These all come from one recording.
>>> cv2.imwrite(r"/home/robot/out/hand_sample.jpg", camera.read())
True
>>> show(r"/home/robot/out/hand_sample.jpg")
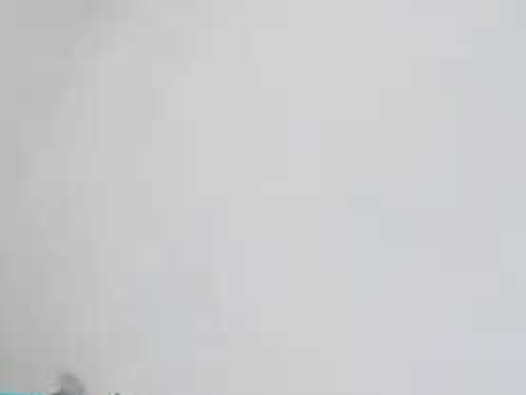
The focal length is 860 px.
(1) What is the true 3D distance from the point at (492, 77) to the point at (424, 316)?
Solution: That's roughly 0.125 m.
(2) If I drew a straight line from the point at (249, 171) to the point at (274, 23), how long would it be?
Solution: I'd say 0.110 m.
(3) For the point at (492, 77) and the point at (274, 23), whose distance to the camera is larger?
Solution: The point at (274, 23) is farther.
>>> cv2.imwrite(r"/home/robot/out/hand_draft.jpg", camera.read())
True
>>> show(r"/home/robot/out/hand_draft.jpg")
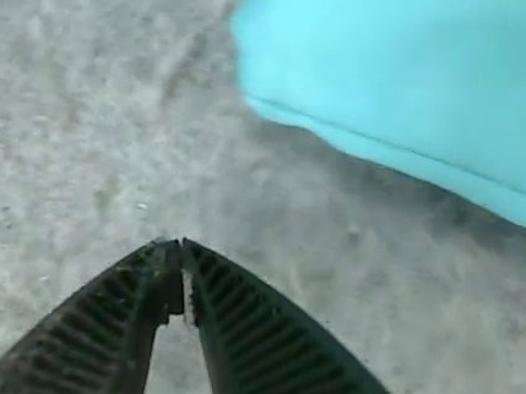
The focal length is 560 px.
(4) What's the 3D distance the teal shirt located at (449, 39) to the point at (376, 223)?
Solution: ~0.055 m
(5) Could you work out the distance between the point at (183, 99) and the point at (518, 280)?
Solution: Close to 0.114 m.
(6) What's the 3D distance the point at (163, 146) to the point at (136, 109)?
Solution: It comes to 0.012 m.
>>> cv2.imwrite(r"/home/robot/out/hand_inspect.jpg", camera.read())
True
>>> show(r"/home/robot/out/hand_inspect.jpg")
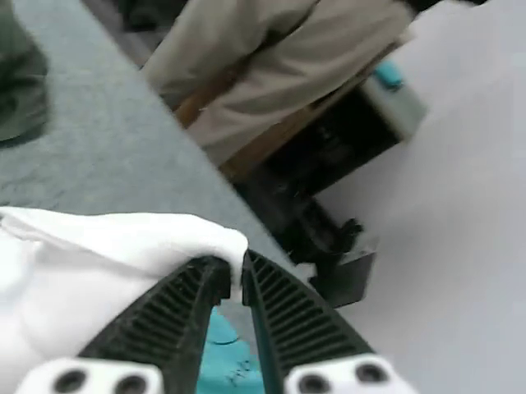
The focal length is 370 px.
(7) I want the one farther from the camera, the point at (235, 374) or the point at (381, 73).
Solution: The point at (381, 73) sits farther back.
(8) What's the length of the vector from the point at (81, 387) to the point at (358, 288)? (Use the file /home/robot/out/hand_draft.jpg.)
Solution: Roughly 0.096 m in a straight line.
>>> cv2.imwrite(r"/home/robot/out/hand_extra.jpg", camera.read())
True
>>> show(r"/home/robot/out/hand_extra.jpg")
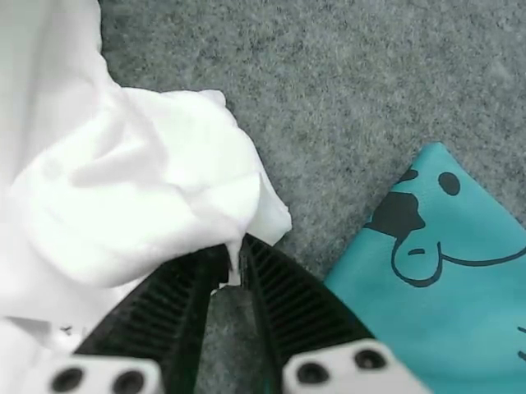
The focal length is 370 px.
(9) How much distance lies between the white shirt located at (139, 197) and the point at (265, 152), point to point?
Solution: Roughly 0.062 m in a straight line.
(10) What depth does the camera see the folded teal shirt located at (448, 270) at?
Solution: Its depth is about 0.162 m.
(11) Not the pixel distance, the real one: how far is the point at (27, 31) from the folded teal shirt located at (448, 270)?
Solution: ~0.187 m
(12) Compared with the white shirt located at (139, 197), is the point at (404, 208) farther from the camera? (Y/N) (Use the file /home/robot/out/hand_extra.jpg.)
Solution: Y.
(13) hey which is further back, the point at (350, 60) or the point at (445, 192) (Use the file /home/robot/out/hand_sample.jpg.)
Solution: It would be the point at (350, 60).
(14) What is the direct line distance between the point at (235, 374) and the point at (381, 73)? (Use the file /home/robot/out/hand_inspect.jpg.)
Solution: Somewhere around 1.261 m.
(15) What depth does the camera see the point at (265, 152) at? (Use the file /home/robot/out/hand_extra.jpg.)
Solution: 0.160 m.
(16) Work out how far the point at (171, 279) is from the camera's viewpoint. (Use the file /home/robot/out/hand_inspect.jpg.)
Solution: 0.106 m or so.
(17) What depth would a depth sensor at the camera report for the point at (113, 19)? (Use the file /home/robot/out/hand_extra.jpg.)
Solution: The point at (113, 19) sits about 0.145 m away.
